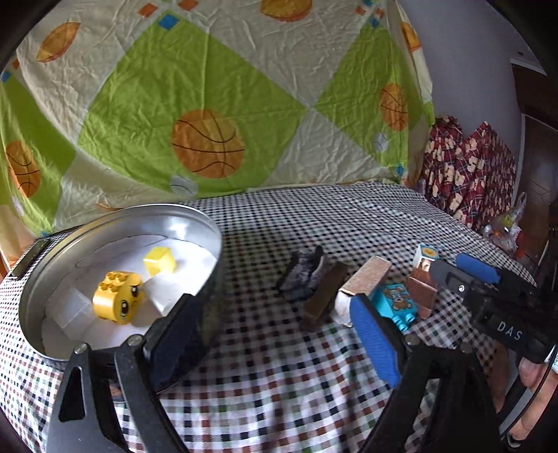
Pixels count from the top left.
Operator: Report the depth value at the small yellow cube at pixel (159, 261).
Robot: 8.8 in
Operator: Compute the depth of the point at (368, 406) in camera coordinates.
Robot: 4.5 in
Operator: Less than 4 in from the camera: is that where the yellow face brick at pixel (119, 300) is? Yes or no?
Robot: no
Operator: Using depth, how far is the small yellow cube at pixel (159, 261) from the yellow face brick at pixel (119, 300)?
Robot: 2.8 in
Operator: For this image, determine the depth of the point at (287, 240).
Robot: 13.0 in
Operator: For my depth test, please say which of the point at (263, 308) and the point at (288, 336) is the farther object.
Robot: the point at (263, 308)
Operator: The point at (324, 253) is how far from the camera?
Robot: 8.9 in
